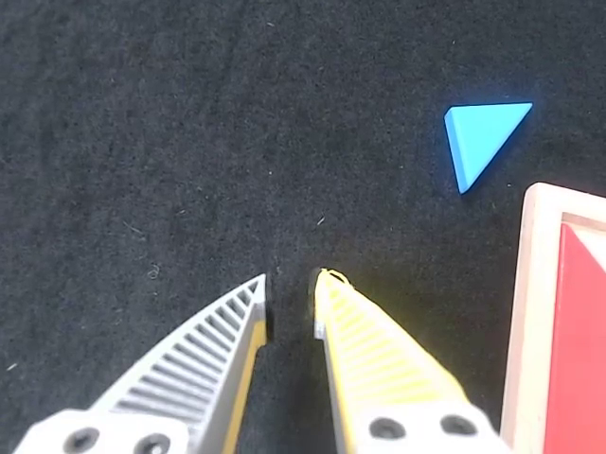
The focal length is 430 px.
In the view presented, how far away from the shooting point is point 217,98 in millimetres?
175

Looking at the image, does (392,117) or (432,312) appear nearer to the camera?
(432,312)

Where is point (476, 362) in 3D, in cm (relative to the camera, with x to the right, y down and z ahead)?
(6.3, 4.9, 14.8)

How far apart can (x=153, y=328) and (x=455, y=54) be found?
0.163 m

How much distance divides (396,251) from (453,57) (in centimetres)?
9.0

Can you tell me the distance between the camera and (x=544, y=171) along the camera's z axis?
17.0 cm

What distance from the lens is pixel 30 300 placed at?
0.150 meters

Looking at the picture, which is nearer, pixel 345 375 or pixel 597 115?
pixel 345 375

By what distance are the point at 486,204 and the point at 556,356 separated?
5.7 cm

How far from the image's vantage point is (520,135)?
17.4 cm

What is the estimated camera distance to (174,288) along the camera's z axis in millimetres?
153

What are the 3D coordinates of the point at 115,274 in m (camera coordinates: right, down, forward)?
(-0.063, 0.019, 0.154)

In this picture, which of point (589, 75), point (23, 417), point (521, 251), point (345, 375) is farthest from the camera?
point (589, 75)

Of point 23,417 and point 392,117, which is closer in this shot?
point 23,417

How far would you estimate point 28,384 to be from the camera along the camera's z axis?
0.143 m

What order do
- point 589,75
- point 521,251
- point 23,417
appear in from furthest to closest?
point 589,75
point 521,251
point 23,417

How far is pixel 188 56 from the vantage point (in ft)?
0.593

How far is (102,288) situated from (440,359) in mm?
120

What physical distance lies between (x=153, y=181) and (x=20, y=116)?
0.199ft

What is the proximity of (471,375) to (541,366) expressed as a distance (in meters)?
0.022

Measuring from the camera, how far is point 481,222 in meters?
0.163

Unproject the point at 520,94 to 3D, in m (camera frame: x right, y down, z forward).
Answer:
(0.094, -0.053, 0.179)

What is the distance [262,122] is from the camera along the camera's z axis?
0.173 meters
